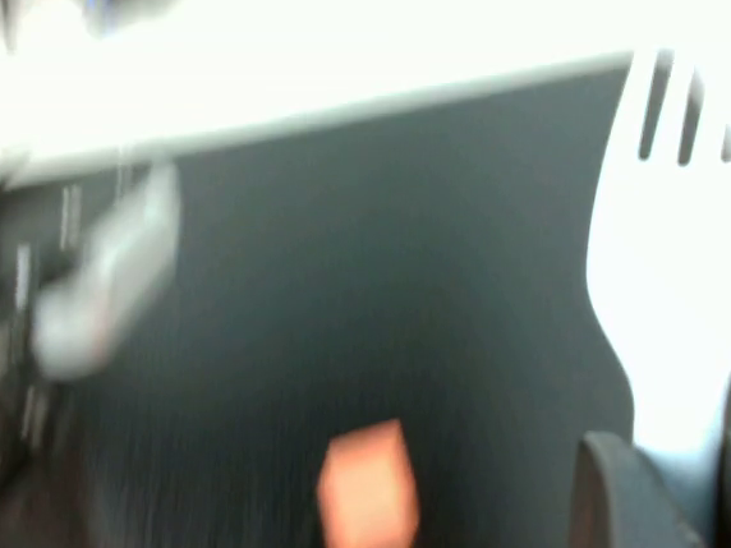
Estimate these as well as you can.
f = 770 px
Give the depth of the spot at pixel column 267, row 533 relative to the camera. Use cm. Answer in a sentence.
The camera is 39 cm from the spot at pixel column 267, row 533.
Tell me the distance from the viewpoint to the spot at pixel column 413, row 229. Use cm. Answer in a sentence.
The camera is 50 cm from the spot at pixel column 413, row 229.
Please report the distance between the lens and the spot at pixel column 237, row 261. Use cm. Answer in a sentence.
I'd say 50 cm.
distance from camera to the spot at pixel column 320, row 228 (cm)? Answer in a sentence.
That's 51 cm.
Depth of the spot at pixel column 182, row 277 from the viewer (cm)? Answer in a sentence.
I'd say 50 cm.
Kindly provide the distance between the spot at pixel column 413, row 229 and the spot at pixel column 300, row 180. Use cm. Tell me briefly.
9 cm or so.
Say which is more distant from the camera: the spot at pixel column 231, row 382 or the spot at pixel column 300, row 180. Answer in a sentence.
That's the spot at pixel column 300, row 180.
